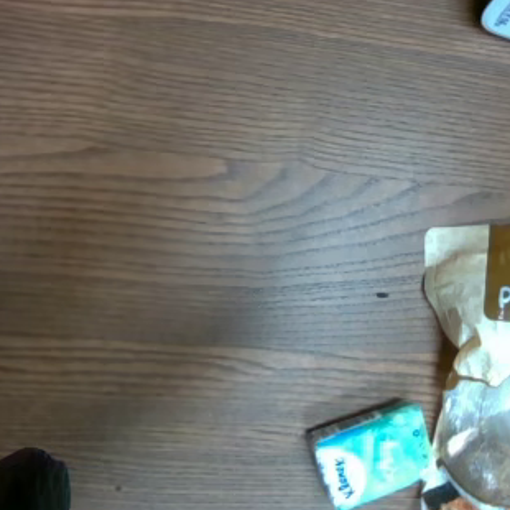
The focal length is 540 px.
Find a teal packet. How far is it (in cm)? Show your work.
Location: (370, 448)
Edge pixels: (321, 473), (427, 437)
Apparent size = √((427 - 321)² + (473 - 437)²) = 112 px
Real size ≈ 7.4 cm
Distance = focal length × real size / apparent size = 540 × 7.4 / 112 = 35.7 cm
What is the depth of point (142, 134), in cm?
34.0
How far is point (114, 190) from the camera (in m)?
0.34
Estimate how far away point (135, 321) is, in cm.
34.6
